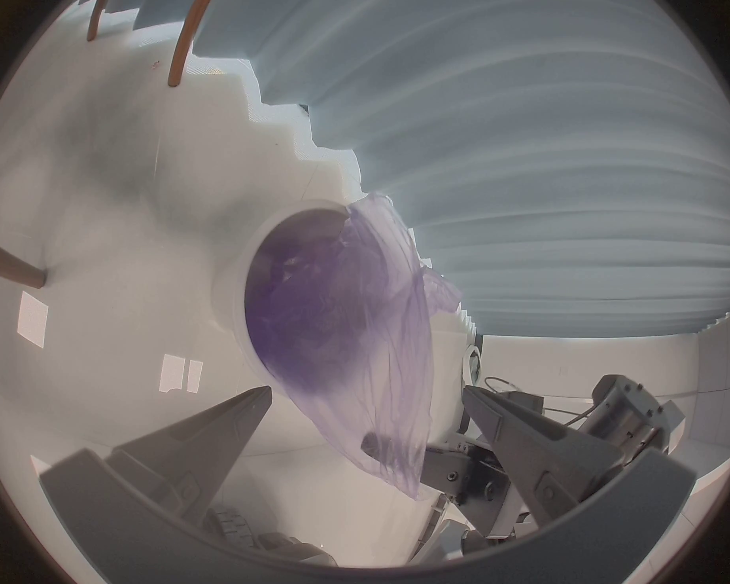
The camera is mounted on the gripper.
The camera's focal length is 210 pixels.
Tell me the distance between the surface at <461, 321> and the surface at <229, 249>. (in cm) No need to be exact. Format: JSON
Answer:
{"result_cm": 162}
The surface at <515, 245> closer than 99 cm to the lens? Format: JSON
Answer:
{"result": true}
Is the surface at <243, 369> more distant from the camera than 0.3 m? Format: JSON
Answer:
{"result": true}
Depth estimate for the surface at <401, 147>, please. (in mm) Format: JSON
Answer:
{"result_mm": 445}
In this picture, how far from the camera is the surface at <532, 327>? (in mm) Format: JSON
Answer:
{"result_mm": 1339}
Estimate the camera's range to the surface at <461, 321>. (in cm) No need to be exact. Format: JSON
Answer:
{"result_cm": 155}
